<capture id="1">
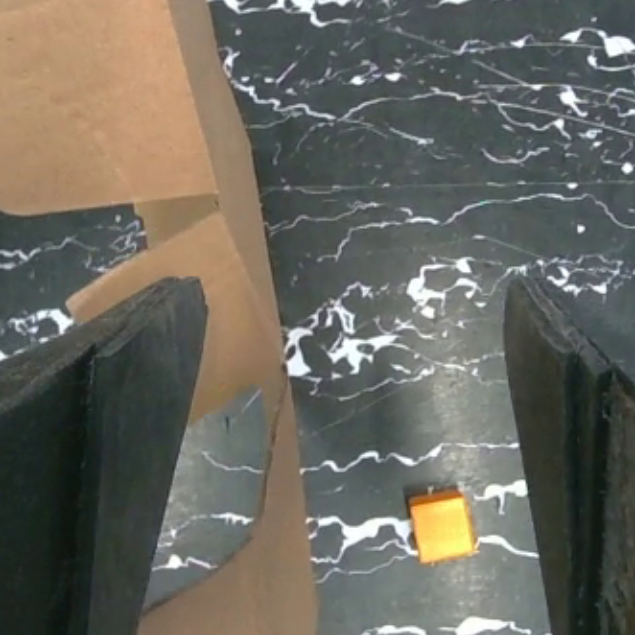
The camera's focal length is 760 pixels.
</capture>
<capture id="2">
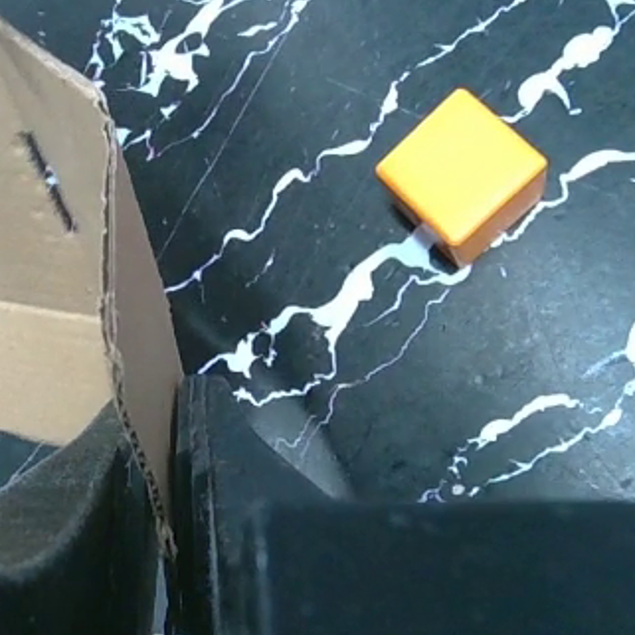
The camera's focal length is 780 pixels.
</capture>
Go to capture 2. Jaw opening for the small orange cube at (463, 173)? 3.0 cm
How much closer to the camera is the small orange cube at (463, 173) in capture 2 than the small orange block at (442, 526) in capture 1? 20.3 cm
